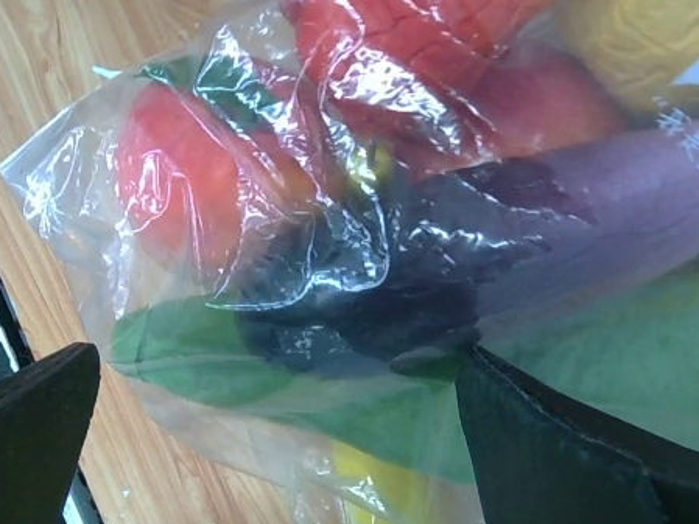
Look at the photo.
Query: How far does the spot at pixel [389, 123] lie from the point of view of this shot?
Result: 5.7 inches
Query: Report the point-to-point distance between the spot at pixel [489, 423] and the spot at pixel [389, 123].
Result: 2.8 inches
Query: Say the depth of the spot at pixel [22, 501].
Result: 4.1 inches
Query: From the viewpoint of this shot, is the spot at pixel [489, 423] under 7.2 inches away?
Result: yep
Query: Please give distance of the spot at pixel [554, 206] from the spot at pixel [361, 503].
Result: 4.5 inches
